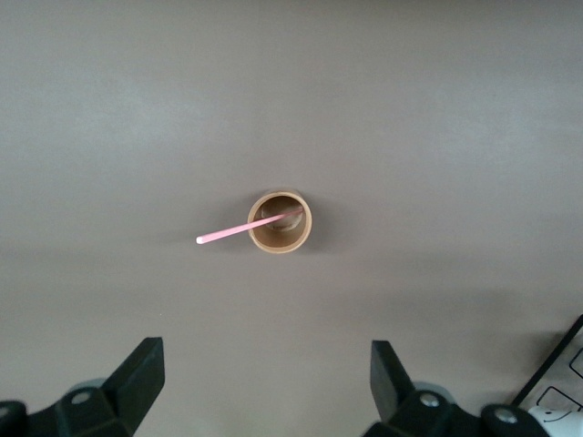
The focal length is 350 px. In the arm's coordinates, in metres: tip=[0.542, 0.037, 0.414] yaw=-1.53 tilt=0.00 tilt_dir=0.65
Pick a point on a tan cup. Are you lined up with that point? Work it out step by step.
Tan cup: at (271, 234)
Spot straight below the gripper: (284, 228)
Offset right in the image ≈ -0.019 m
Offset up in the image ≈ -0.005 m
Image right, in the arm's axes = (cos(yaw), sin(yaw)) = (cos(-1.53), sin(-1.53)) = (0.041, -0.999)
Image up, in the arm's axes = (-sin(yaw), cos(yaw)) = (0.999, 0.041)
Move = offset right · image right + offset up · image up = -0.019 · (0.041, -0.999) + (-0.005) · (0.999, 0.041) = (-0.006, 0.019) m
Target = tip + move = (0.542, 0.037) + (-0.006, 0.019) = (0.536, 0.056) m
Length of the move = √((-0.006)² + 0.019²) = 0.01992 m
Lined up (within 0.02 m)? 0.01992 < 0.02, so yes
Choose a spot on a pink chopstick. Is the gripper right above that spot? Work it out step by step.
Pink chopstick: at (215, 236)
Spot straight below the gripper: (284, 228)
Offset right in the image ≈ -0.072 m
Offset up in the image ≈ 0.018 m, ignoring height (the point only appears below the landing spot because of the viewpoint)
Image right, in the arm's axes = (cos(yaw), sin(yaw)) = (cos(-1.53), sin(-1.53)) = (0.041, -0.999)
Image up, in the arm's axes = (-sin(yaw), cos(yaw)) = (0.999, 0.041)
Move = offset right · image right + offset up · image up = -0.072 · (0.041, -0.999) + 0.018 · (0.999, 0.041) = (0.015, 0.073) m
Target = tip + move = (0.542, 0.037) + (0.015, 0.073) = (0.557, 0.110) m
Length of the move = √(0.015² + 0.073²) = 0.075 m
Lined up (within 0.02 m)? 0.075 ≥ 0.02, so no
